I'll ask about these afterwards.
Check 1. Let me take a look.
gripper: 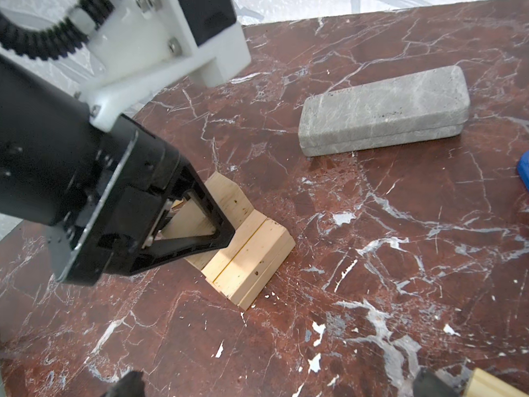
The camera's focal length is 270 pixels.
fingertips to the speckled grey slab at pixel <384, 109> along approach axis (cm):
23
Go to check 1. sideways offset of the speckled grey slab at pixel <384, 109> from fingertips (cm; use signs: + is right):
11
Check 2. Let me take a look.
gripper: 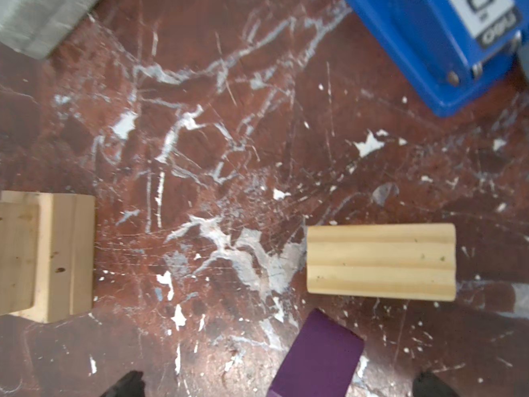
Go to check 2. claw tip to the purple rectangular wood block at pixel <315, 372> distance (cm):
3
